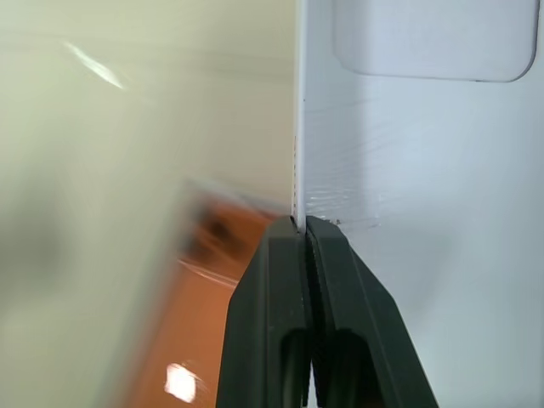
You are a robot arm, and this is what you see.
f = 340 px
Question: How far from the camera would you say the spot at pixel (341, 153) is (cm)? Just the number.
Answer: 12.0

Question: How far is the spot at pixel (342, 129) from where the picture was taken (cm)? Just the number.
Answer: 12.3

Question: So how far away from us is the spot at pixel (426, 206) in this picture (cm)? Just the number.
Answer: 11.5

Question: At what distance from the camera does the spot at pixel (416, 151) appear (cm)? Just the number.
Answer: 11.9

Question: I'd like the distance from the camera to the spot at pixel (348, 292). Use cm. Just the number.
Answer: 6.4

